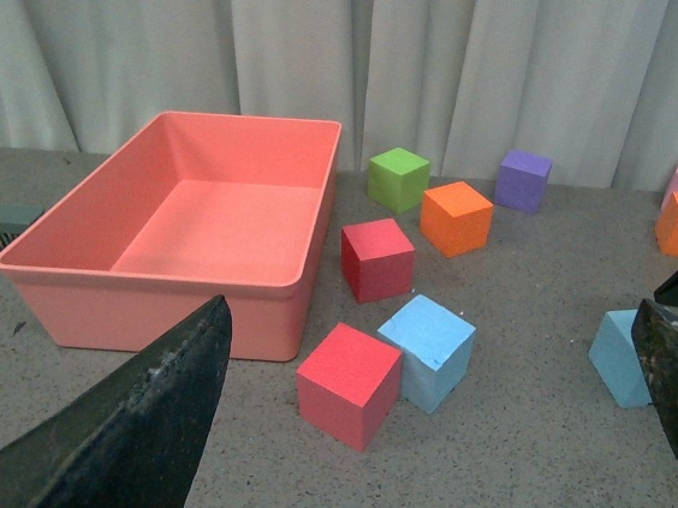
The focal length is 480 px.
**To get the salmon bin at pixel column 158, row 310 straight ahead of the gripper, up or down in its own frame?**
down

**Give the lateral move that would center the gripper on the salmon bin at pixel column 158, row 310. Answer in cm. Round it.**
left: 19 centimeters

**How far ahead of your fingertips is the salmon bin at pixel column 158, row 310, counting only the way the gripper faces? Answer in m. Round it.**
0.22 meters

